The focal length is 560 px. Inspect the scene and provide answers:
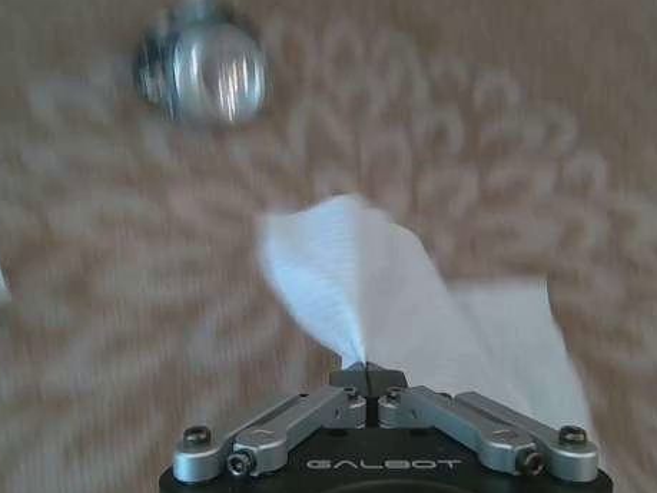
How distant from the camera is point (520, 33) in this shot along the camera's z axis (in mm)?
507

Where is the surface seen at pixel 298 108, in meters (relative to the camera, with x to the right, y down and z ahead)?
(-0.021, -0.097, 0.395)

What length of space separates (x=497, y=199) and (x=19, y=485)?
12.45 inches

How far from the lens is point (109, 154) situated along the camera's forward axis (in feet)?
1.13

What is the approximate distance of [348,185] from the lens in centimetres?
36.4

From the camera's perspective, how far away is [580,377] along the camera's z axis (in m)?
0.31

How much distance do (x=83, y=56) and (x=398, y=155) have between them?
0.23 metres

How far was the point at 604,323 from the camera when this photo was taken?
34.0cm

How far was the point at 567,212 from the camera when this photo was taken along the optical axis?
1.275 feet

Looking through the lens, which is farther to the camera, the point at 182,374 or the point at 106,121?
the point at 106,121

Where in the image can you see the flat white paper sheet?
(372, 291)

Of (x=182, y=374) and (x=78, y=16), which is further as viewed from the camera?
(x=78, y=16)

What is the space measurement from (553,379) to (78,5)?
41.4cm

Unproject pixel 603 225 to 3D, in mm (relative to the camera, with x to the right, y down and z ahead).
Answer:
(193, -15, 389)

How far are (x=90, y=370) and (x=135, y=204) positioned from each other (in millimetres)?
103

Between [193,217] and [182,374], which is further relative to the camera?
[193,217]

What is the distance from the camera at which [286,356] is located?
289mm

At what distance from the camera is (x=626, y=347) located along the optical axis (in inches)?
13.09
